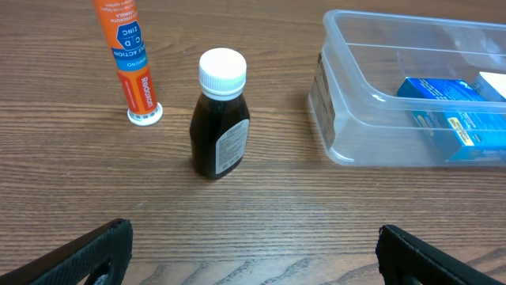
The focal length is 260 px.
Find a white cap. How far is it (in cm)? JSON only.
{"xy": [222, 64], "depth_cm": 15.6}
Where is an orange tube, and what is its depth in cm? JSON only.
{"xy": [145, 102], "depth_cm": 24.1}
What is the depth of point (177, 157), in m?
0.241
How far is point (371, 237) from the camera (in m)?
0.217
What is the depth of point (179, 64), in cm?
32.6
